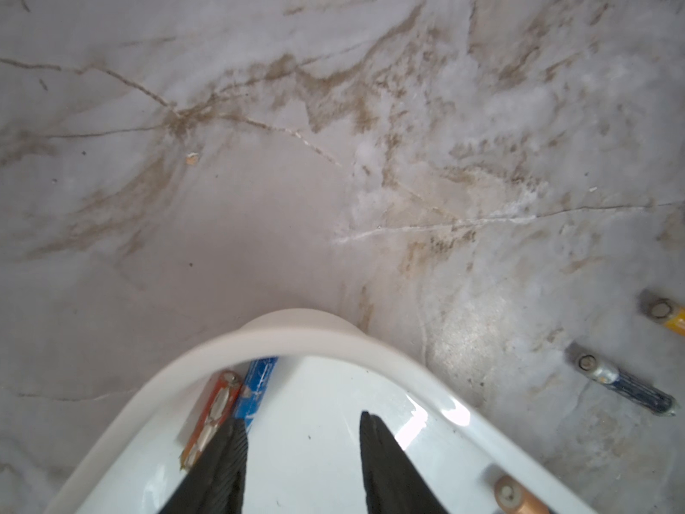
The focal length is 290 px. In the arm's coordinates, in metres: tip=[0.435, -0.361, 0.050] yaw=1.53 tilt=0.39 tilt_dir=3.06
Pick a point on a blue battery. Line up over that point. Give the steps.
Blue battery: pixel (254, 389)
Where the gripper would land: (303, 382)
Offset right in the picture ≈ -0.021 m
Offset up in the picture ≈ 0.000 m
Picture right, in the arm's axes = (cos(yaw), sin(yaw)) = (cos(1.53), sin(1.53)) = (0.041, 0.999)
Picture up, in the arm's axes = (-sin(yaw), cos(yaw)) = (-0.999, 0.041)
Move = offset right × picture right + offset up × picture up = -0.021 × (0.041, 0.999) + 0.000 × (-0.999, 0.041) = (-0.001, -0.021) m
New position = tip + move = (0.435, -0.361) + (-0.001, -0.021) = (0.434, -0.382) m
Length of the move = √((-0.001)² + (-0.021)²) = 0.021 m
Lined up to begin with (within 0.02 m)? 0.021 ≥ 0.02, so no
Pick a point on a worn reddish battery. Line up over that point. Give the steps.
Worn reddish battery: pixel (216, 411)
Where the gripper would land: (303, 382)
Offset right in the picture ≈ -0.039 m
Offset up in the picture ≈ -0.012 m
Picture right, in the arm's axes = (cos(yaw), sin(yaw)) = (cos(1.53), sin(1.53)) = (0.041, 0.999)
Picture up, in the arm's axes = (-sin(yaw), cos(yaw)) = (-0.999, 0.041)
Move = offset right × picture right + offset up × picture up = -0.039 × (0.041, 0.999) + (-0.012) × (-0.999, 0.041) = (0.010, -0.039) m
New position = tip + move = (0.435, -0.361) + (0.010, -0.039) = (0.445, -0.400) m
Length of the move = √(0.010² + (-0.039)²) = 0.040 m
Lined up to begin with (within 0.02 m)? 0.040 ≥ 0.02, so no
